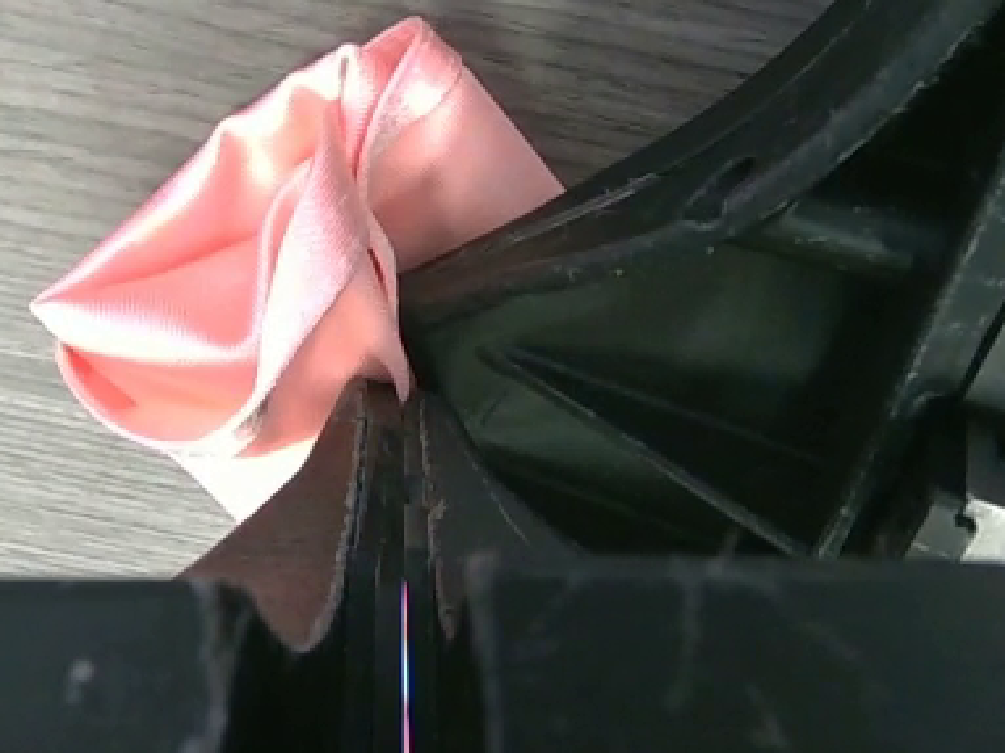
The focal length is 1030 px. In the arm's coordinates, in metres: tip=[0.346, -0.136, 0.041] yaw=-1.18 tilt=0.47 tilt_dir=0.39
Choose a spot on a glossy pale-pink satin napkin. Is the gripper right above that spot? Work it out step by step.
Glossy pale-pink satin napkin: at (213, 329)
Going straight down, the gripper lands at: (401, 329)
Gap right in the image ≈ -0.026 m
Gap up in the image ≈ 0.012 m
Image right, in the arm's axes = (cos(yaw), sin(yaw)) = (cos(-1.18), sin(-1.18)) = (0.381, -0.925)
Image up, in the arm's axes = (-sin(yaw), cos(yaw)) = (0.925, 0.381)
Move = gap right * image right + gap up * image up = -0.026 * (0.381, -0.925) + 0.012 * (0.925, 0.381) = (0.001, 0.029) m
Target = tip + move = (0.346, -0.136) + (0.001, 0.029) = (0.347, -0.107) m
Length of the move = sqrt(0.001^2 + 0.029^2) = 0.029 m
Lined up (within 0.02 m)? 0.029 >= 0.02, so no
